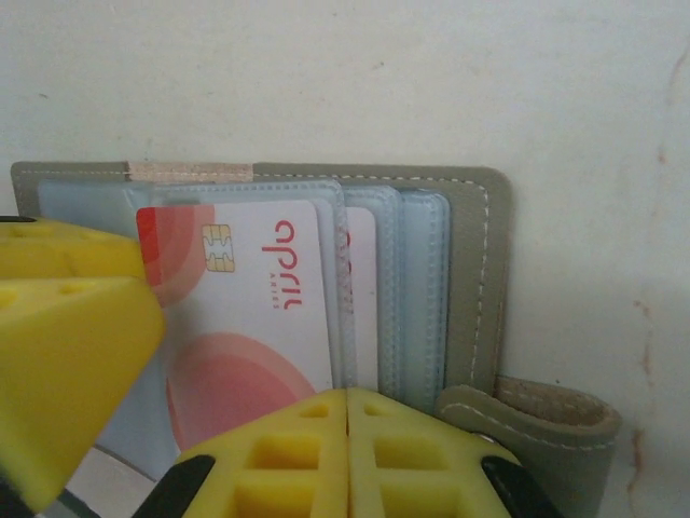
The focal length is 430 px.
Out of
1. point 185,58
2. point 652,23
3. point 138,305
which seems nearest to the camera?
point 652,23

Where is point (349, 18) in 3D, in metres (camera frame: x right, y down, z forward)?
(0.001, -0.049, 0.085)

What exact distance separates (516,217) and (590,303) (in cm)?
2.0

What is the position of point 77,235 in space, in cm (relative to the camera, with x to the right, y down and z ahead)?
(-7.1, -0.6, 11.2)

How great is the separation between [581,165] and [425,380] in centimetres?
4.8

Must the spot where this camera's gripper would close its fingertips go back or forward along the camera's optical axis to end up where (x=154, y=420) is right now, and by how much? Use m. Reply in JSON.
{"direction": "forward", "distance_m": 0.036}

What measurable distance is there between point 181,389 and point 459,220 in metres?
0.088

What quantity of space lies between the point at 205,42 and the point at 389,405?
0.309 ft

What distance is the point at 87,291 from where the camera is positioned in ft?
0.262

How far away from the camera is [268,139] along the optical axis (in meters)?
0.100

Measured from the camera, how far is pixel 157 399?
0.415 feet

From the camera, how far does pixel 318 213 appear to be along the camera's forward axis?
85 mm

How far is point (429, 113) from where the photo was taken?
0.081 meters

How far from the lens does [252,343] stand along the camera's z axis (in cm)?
10.0

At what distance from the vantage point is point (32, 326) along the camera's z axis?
69 millimetres

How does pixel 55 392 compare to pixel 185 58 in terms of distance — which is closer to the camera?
pixel 55 392

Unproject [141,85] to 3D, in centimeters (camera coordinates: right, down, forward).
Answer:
(-5.6, -4.8, 11.6)

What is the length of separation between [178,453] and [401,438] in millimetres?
87

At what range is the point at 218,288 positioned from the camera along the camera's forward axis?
0.102 m

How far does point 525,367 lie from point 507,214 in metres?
0.030

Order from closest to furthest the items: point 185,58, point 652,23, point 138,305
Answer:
point 652,23 → point 138,305 → point 185,58

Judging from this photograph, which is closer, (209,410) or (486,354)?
(486,354)

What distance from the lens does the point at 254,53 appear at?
0.318 feet

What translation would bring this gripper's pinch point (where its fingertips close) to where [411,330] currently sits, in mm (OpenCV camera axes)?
(12, -20, -12)

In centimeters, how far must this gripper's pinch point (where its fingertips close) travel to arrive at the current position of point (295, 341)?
1.9

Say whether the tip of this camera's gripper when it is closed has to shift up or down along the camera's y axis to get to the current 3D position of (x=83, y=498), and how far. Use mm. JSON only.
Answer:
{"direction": "down", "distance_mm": 70}
